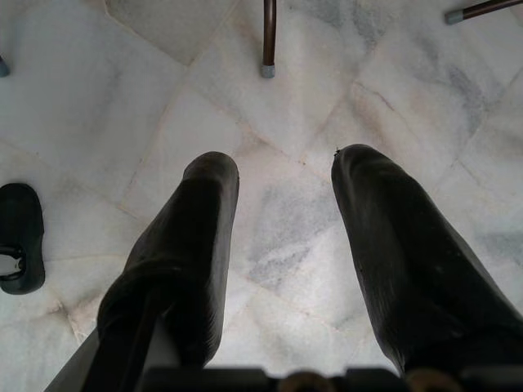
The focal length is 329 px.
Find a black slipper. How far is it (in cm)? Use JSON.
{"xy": [20, 237], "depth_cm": 57.5}
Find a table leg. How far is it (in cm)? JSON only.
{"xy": [268, 36], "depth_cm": 58.4}
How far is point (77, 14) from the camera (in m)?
0.598
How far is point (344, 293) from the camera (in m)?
0.685
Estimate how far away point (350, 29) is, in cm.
66.9
